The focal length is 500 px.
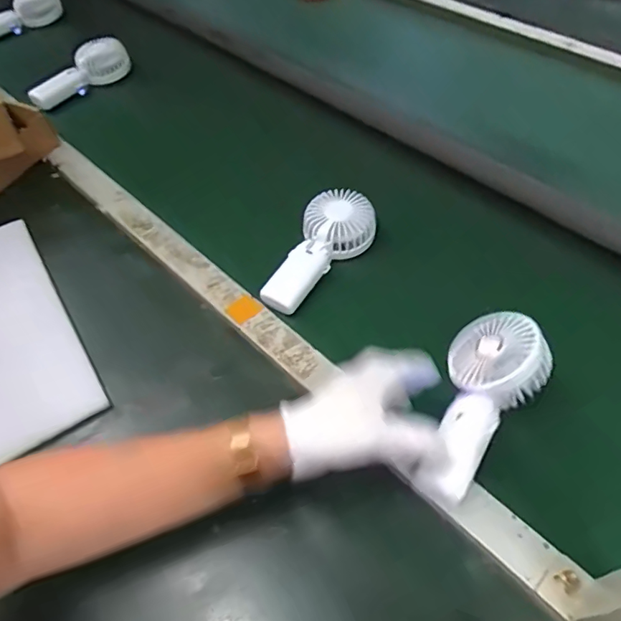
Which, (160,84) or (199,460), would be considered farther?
(160,84)

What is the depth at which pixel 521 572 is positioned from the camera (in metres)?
0.40

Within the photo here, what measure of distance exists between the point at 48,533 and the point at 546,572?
0.37 m

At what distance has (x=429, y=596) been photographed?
0.40 metres

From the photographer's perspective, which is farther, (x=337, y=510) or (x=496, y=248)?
(x=496, y=248)

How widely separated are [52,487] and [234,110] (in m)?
0.97

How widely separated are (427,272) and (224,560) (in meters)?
0.40

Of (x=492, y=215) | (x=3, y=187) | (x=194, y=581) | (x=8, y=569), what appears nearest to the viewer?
(x=8, y=569)

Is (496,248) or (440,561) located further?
(496,248)

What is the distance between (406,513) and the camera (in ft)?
1.37

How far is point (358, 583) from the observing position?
411 millimetres

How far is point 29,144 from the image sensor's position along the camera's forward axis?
0.73 metres

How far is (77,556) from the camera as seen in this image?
0.35 metres

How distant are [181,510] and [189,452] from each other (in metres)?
0.04

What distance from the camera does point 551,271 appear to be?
635mm

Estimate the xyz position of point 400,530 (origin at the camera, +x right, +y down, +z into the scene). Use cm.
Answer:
(7.5, 18.2, 41.7)

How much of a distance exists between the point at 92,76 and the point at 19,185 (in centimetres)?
29.1

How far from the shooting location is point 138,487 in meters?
0.36

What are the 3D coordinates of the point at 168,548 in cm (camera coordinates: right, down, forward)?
(-11.2, 18.8, 39.6)

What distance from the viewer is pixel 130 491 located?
1.167ft

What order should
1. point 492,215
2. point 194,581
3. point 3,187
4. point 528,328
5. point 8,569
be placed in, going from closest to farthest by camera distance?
point 8,569, point 194,581, point 528,328, point 492,215, point 3,187

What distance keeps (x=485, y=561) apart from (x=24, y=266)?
598mm

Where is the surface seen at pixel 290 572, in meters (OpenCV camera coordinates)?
(-0.017, 0.214, 0.410)
